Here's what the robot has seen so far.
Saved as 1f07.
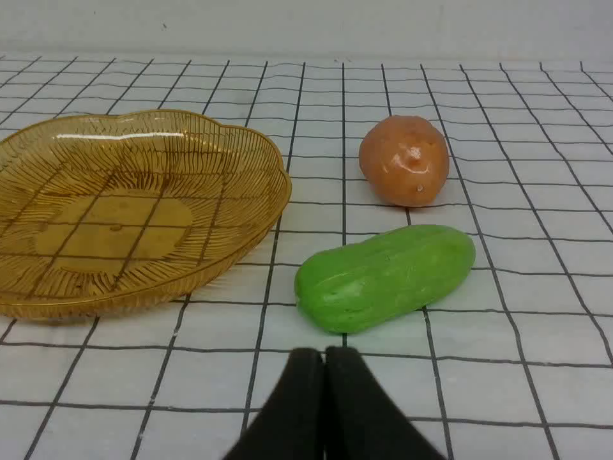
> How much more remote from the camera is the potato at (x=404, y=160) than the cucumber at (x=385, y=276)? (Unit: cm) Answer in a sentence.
The depth of the potato at (x=404, y=160) exceeds that of the cucumber at (x=385, y=276) by 8.8 cm.
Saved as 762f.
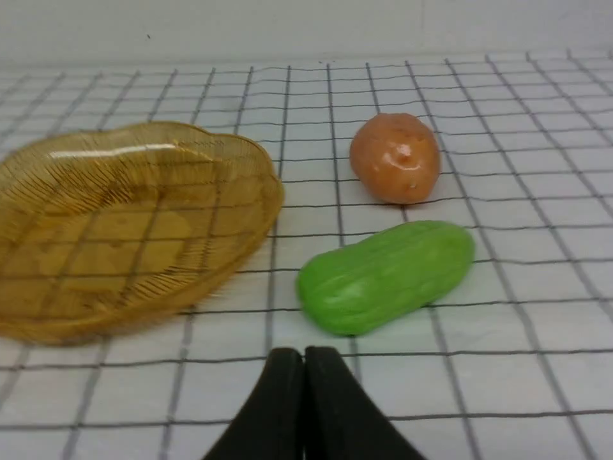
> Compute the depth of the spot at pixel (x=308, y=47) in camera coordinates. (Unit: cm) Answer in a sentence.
Along the camera's viewing axis, the spot at pixel (x=308, y=47) is 73.9 cm out.
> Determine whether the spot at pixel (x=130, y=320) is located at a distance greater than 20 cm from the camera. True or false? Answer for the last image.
True.
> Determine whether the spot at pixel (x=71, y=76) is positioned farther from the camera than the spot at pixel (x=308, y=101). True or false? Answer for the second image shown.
True.
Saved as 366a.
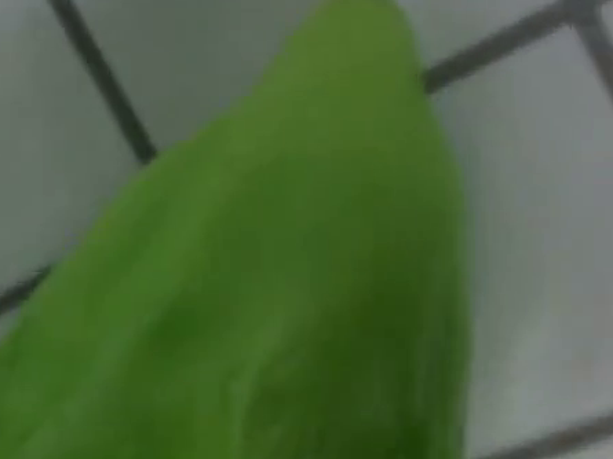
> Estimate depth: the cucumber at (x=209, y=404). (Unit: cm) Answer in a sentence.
In camera coordinates, the cucumber at (x=209, y=404) has a depth of 10.1 cm.
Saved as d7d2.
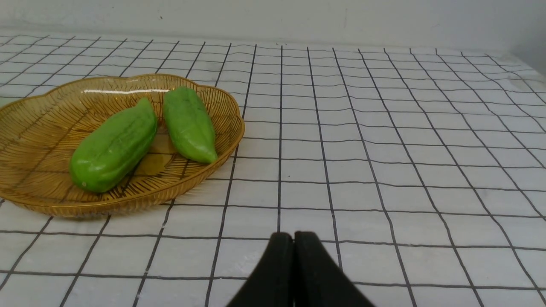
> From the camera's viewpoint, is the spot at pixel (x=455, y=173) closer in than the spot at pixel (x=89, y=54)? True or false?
True.
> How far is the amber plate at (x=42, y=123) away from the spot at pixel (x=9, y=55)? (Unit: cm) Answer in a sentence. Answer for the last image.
In the real scene, the amber plate at (x=42, y=123) and the spot at pixel (x=9, y=55) are separated by 30.6 cm, point to point.
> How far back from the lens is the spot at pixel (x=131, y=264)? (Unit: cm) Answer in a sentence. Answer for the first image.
Measured from the camera, the spot at pixel (x=131, y=264) is 37.9 cm away.
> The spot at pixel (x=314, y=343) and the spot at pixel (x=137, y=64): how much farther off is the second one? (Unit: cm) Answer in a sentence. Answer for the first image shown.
Seen from the camera, the spot at pixel (x=137, y=64) lies further off than the spot at pixel (x=314, y=343) by about 40.3 cm.
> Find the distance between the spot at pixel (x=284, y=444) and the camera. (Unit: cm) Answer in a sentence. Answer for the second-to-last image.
The distance from the camera to the spot at pixel (x=284, y=444) is 10.1 cm.
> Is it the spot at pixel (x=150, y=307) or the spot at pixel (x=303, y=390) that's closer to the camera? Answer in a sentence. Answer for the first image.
Weighing the spot at pixel (x=150, y=307) against the spot at pixel (x=303, y=390) for camera distance, the nearer is the spot at pixel (x=303, y=390).
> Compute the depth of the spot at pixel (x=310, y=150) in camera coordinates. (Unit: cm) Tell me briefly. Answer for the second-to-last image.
The depth of the spot at pixel (x=310, y=150) is 11.0 cm.
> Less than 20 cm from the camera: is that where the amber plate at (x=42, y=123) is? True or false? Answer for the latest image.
False.
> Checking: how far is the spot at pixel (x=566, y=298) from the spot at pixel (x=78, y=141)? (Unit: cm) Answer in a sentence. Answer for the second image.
The spot at pixel (x=566, y=298) and the spot at pixel (x=78, y=141) sit about 38.7 cm from each other.
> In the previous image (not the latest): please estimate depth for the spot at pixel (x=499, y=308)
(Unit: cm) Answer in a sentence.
The spot at pixel (x=499, y=308) appears at a camera distance of 13.4 cm.
